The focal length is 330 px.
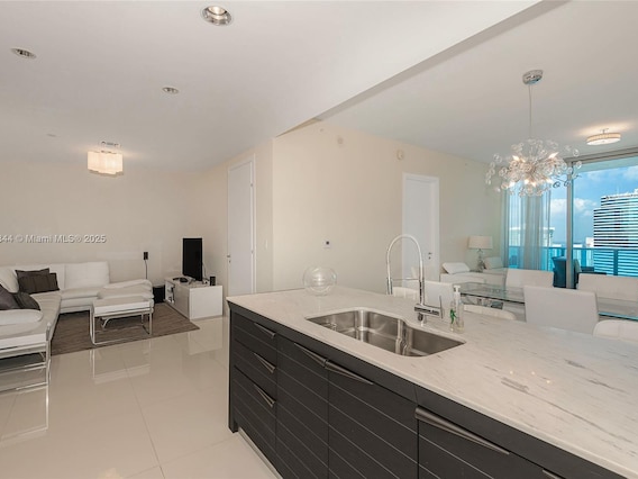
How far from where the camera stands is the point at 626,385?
979 mm

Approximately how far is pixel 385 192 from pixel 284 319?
11.7 feet

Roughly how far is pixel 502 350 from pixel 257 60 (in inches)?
86.8

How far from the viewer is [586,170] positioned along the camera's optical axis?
5.91 m

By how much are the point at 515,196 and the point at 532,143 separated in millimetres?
3654

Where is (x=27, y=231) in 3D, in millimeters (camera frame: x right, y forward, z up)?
(-4904, 5534, 143)

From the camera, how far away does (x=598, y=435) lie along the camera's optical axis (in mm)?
733

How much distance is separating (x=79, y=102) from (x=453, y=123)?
402cm

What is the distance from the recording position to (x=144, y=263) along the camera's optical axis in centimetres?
649

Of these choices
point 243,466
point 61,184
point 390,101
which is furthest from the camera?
point 61,184

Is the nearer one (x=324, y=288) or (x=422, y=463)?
(x=422, y=463)

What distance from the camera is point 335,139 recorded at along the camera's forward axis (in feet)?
14.2

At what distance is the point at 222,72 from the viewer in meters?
2.39

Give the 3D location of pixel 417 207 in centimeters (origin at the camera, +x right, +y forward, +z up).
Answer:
(164, 544, 54)

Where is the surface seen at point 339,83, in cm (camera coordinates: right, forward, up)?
(16, 249, 119)

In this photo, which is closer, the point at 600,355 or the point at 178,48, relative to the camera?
the point at 600,355

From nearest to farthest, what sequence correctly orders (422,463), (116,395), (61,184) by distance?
1. (422,463)
2. (116,395)
3. (61,184)

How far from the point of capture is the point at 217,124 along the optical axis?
351 cm

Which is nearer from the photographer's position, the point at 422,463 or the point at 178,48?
the point at 422,463

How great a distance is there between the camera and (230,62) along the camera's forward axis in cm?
225

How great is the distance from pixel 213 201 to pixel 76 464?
439 cm

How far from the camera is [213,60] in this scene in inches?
87.6

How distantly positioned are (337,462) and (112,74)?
9.48 feet
